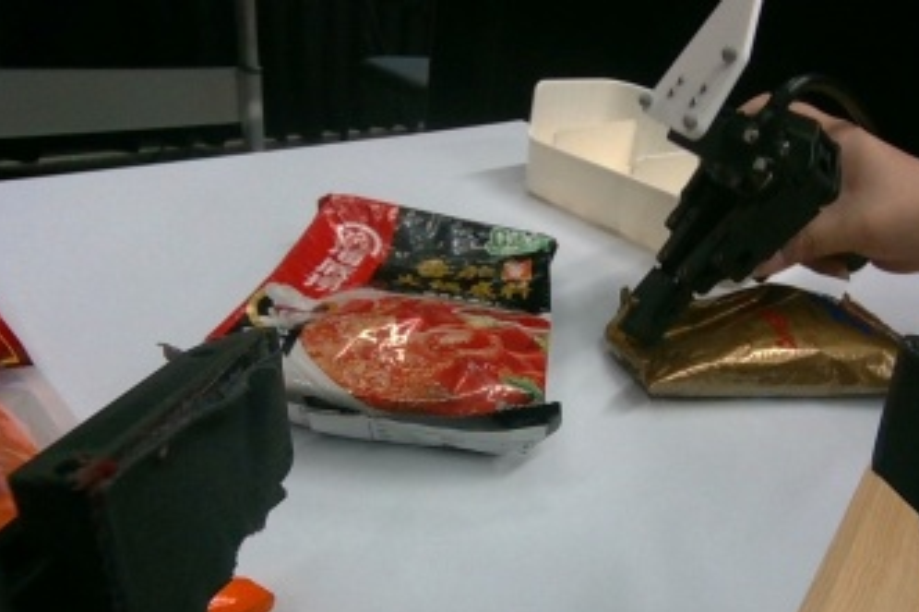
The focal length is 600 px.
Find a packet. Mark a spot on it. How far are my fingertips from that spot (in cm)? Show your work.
Where the fingertips would meet: at (577, 372), depth ~ 11.4 cm
Packet: at (402, 297), depth ~ 27.9 cm
Forward = object depth - fingertip depth = 27.9 - 11.4 = 16.5 cm
Right of the fingertips ~ -6.7 cm
Down from the fingertips ~ -2.4 cm
Total distance = sqrt(forward**2 + right**2 + down**2) = sqrt(16.5**2 + (-6.7)**2 + (-2.4)**2) = 18.0 cm
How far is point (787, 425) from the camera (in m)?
0.310
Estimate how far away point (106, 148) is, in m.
1.903
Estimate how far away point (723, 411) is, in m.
0.310
